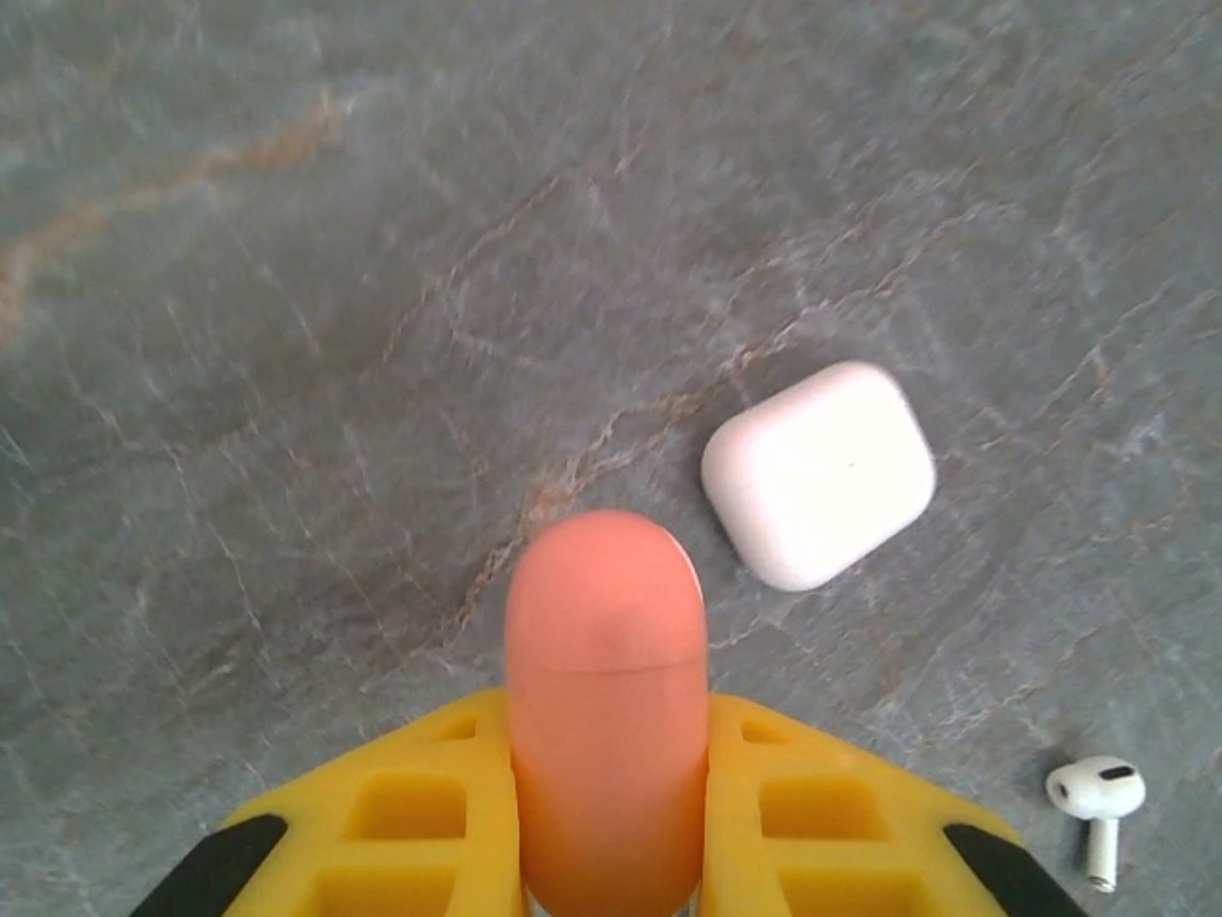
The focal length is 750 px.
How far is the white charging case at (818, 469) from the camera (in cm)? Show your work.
Real span ≈ 4.3 cm
Edges: (777, 393), (864, 555)
Span in the image = sqrt((864 - 777)^2 + (555 - 393)^2) = 184 px
Distance from the camera = focal length * real span / span in the image = 750 * 4.3 / 184 = 17.5 cm
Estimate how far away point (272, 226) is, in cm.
16.1
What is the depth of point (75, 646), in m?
0.134
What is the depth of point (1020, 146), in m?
0.255
